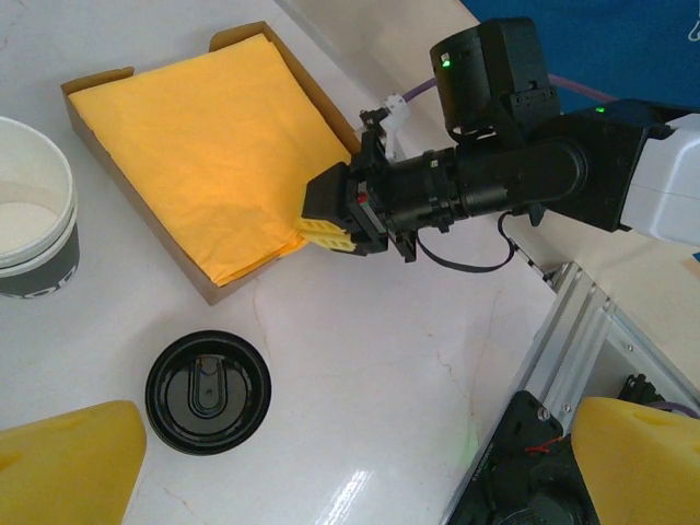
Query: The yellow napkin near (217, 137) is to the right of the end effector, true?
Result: No.
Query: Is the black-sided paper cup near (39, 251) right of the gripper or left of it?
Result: left
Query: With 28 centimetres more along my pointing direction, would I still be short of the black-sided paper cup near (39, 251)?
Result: No.
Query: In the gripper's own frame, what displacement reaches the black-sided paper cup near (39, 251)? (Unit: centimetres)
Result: 17.6 left; 2.5 down; 14.6 forward
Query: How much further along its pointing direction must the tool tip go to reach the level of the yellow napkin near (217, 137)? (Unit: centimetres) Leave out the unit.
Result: 33.4
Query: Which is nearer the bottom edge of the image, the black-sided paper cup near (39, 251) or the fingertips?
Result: The fingertips.
